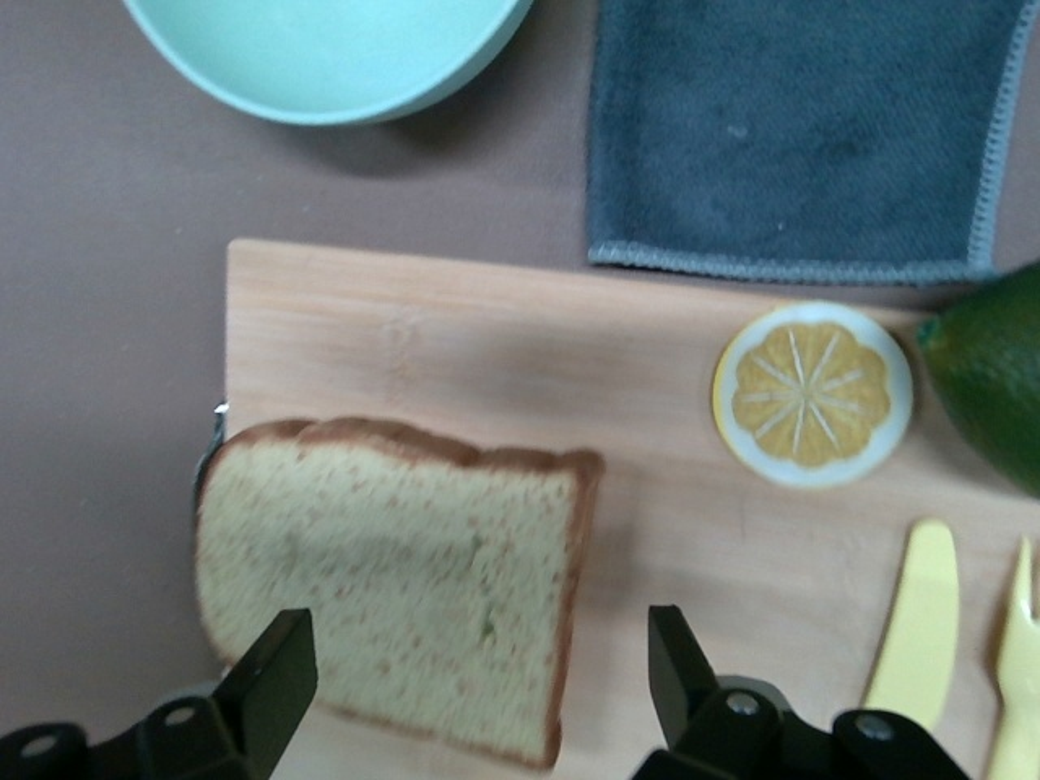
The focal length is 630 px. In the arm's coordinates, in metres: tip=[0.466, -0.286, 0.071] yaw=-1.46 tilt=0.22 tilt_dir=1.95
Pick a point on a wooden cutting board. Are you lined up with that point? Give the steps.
Wooden cutting board: at (472, 350)
Going straight down, the gripper lands at: (518, 548)
Gap right in the picture ≈ -0.019 m
Gap up in the picture ≈ 0.064 m
Picture right, in the arm's axes = (cos(yaw), sin(yaw)) = (cos(-1.46), sin(-1.46)) = (0.111, -0.994)
Picture up, in the arm's axes = (-sin(yaw), cos(yaw)) = (0.994, 0.111)
Move = gap right × picture right + gap up × picture up = -0.019 × (0.111, -0.994) + 0.064 × (0.994, 0.111) = (0.062, 0.026) m
Target = tip + move = (0.466, -0.286) + (0.062, 0.026) = (0.528, -0.260) m
Distance to move = √(0.062² + 0.026²) = 0.067 m
Lined up (within 0.02 m)? 0.067 ≥ 0.02, so no
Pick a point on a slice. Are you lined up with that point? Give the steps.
Slice: at (431, 548)
Going straight down, the gripper lands at: (518, 548)
Gap right in the picture ≈ -0.030 m
Gap up in the picture ≈ -0.003 m
Picture right, in the arm's axes = (cos(yaw), sin(yaw)) = (cos(-1.46), sin(-1.46)) = (0.111, -0.994)
Picture up, in the arm's axes = (-sin(yaw), cos(yaw)) = (0.994, 0.111)
Move = gap right × picture right + gap up × picture up = -0.030 × (0.111, -0.994) + (-0.003) × (0.994, 0.111) = (-0.006, 0.029) m
Target = tip + move = (0.466, -0.286) + (-0.006, 0.029) = (0.460, -0.257) m
Distance to move = √((-0.006)² + 0.029²) = 0.030 m
Lined up (within 0.02 m)? 0.030 ≥ 0.02, so no
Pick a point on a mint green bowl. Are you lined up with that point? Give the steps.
Mint green bowl: at (286, 60)
Going straight down, the gripper lands at: (518, 548)
Gap right in the picture ≈ -0.076 m
Gap up in the picture ≈ 0.158 m
Picture right, in the arm's axes = (cos(yaw), sin(yaw)) = (cos(-1.46), sin(-1.46)) = (0.111, -0.994)
Picture up, in the arm's axes = (-sin(yaw), cos(yaw)) = (0.994, 0.111)
Move = gap right × picture right + gap up × picture up = -0.076 × (0.111, -0.994) + 0.158 × (0.994, 0.111) = (0.149, 0.093) m
Target = tip + move = (0.466, -0.286) + (0.149, 0.093) = (0.615, -0.193) m
Distance to move = √(0.149² + 0.093²) = 0.176 m
Lined up (within 0.02 m)? 0.176 ≥ 0.02, so no
